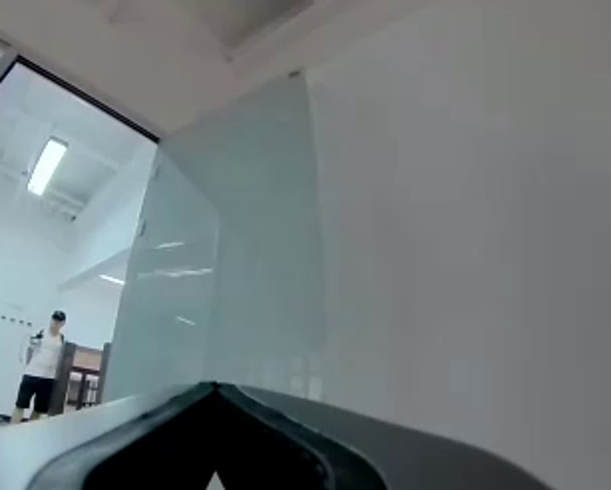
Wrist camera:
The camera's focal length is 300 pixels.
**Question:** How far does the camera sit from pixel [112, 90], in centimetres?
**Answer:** 123.4 cm

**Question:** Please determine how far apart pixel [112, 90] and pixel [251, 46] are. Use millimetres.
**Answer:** 1395 mm

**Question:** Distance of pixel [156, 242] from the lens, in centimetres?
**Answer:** 117.2 cm

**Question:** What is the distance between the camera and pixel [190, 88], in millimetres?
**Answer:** 1792 mm

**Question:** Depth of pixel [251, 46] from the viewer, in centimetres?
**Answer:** 218.8 cm

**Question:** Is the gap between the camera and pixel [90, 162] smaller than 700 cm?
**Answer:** Yes

